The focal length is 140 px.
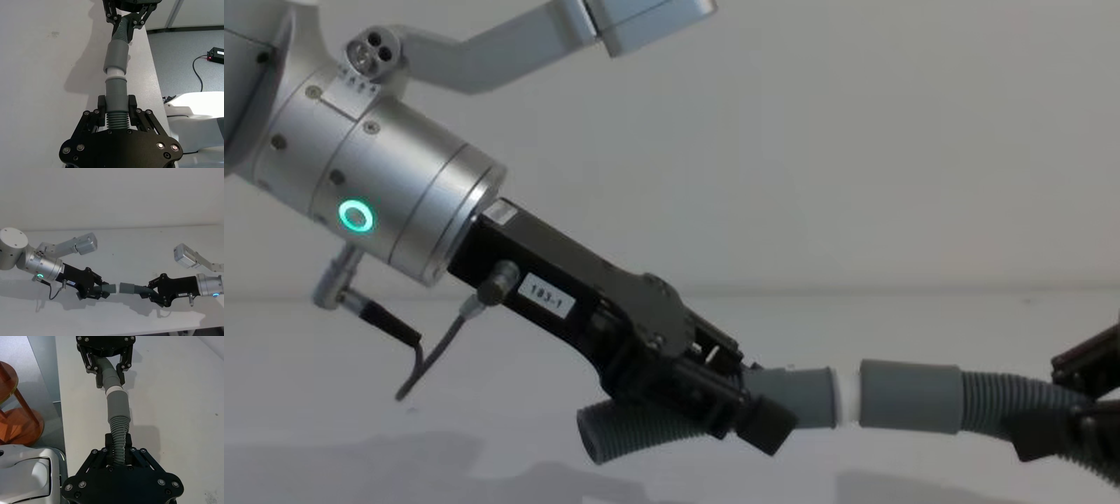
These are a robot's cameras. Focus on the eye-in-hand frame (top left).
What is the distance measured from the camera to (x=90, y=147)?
103mm

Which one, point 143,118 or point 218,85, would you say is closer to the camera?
point 143,118

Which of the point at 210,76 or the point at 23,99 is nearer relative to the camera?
the point at 23,99

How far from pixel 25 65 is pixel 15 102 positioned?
80 mm

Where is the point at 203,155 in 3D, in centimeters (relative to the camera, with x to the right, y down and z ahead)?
(33.1, 25.5, 49.0)

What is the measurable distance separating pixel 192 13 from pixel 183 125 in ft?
2.563

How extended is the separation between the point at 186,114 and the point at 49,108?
0.546m

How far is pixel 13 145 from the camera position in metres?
0.192

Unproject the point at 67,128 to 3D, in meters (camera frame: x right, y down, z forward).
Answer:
(-0.068, 0.068, 0.214)

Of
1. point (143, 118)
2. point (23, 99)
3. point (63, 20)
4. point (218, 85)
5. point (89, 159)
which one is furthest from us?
point (218, 85)

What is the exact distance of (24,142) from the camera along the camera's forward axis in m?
0.195

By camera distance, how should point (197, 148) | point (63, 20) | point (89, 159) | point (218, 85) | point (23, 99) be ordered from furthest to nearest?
1. point (218, 85)
2. point (197, 148)
3. point (63, 20)
4. point (23, 99)
5. point (89, 159)

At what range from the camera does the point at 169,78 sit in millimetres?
873

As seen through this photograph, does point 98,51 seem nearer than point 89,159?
No

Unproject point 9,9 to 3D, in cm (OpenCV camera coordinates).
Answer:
(-25.5, -18.8, 34.0)

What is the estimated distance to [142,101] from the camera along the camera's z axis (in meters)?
0.240

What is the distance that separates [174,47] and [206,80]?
0.309m

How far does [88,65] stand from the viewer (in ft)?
0.904

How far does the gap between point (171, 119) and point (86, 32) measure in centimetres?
44.3

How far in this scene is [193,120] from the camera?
0.530 meters

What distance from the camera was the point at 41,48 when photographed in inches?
11.32

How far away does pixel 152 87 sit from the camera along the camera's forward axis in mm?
251

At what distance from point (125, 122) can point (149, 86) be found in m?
0.125
